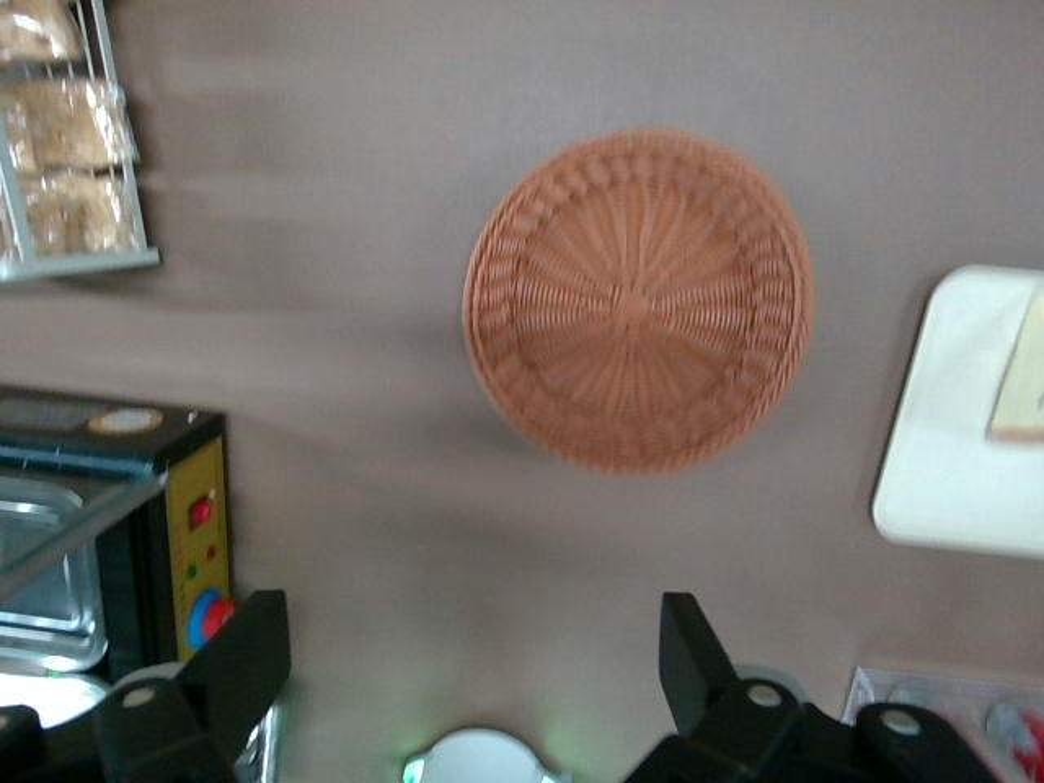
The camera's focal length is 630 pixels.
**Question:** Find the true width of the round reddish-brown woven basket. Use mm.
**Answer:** 290 millimetres

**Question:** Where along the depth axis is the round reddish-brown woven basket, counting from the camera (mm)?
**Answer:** 573 millimetres

